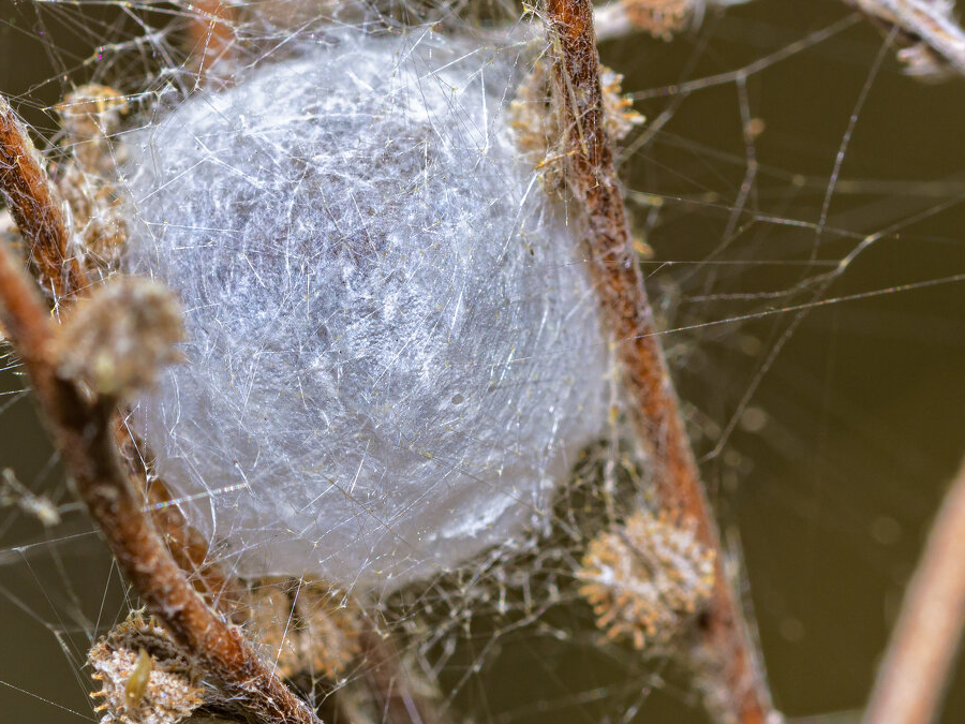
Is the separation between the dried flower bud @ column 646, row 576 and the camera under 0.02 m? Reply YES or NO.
NO

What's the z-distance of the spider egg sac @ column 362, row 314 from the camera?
0.041 m

